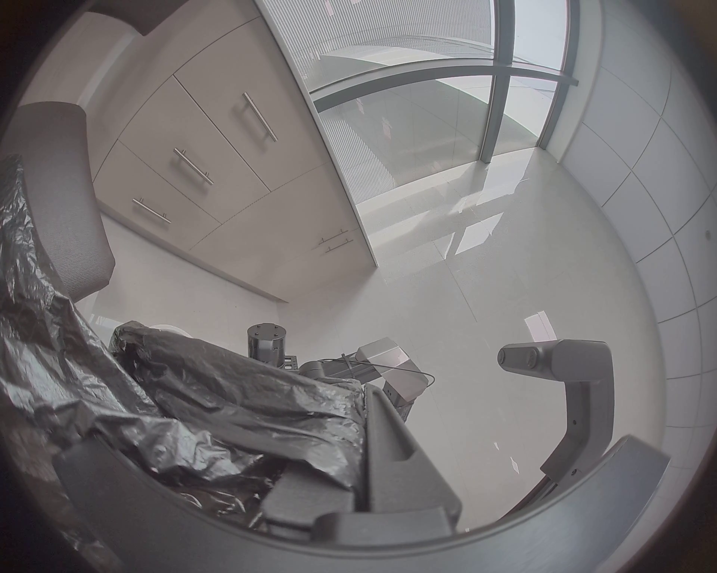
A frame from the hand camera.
Tell me how far into the scene pixel (370,223) sits, measured from the camera. Report lengths in cm. Number only. 138.2
From where the camera is, is pixel (207,305) the more distant one compared to pixel (318,123)? Reply YES or NO. YES
Find out if pixel (407,156) is farther than 240 centimetres from the camera
Reply YES or NO. NO
